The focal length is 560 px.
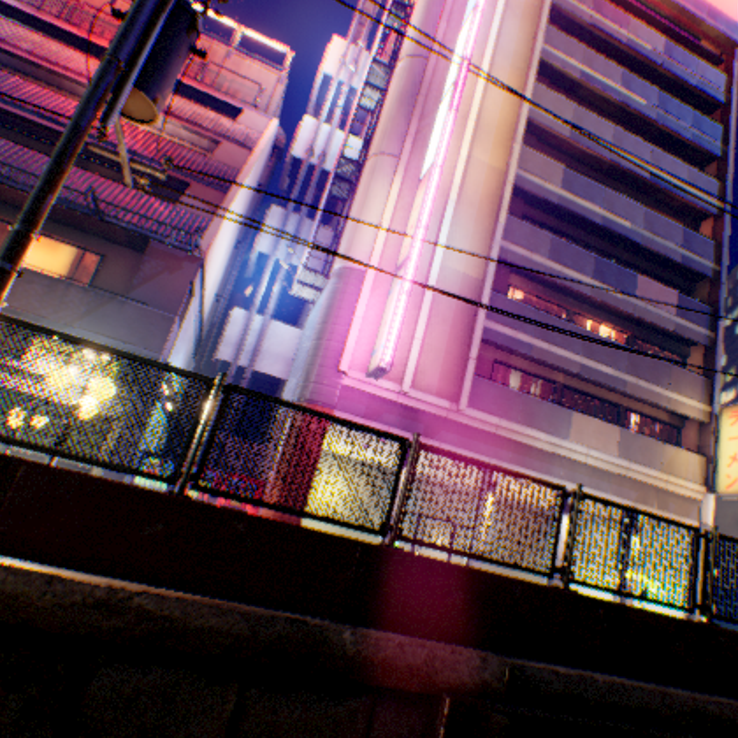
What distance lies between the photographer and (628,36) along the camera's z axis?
24.0 metres

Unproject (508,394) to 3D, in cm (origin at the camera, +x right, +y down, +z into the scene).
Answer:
(467, 85, 1824)

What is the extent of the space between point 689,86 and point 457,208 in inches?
582

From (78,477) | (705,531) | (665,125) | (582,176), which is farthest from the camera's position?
(665,125)

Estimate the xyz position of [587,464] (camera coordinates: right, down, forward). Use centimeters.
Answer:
(758, 331, 1873)

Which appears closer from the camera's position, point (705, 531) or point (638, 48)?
point (705, 531)

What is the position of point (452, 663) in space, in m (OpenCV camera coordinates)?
(0.80, 2.77, 5.25)

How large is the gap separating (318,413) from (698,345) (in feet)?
70.4

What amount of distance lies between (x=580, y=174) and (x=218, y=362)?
52.0ft

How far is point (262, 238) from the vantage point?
22.6 m

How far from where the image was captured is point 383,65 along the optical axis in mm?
21530

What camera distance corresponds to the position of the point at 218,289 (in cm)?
2338

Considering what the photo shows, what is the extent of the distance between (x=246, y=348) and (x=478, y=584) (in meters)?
16.9

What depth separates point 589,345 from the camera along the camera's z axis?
19.6 m

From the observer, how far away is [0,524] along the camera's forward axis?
4.91m

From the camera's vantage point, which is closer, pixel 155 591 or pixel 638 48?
pixel 155 591

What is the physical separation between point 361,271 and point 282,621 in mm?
14034

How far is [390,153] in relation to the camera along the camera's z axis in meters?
19.3

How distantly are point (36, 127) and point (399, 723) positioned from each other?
19532 mm

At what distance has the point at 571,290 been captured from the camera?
21.1 m

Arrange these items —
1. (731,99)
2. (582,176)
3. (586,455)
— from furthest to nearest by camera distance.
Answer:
(731,99), (582,176), (586,455)

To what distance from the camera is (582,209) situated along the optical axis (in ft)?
68.7
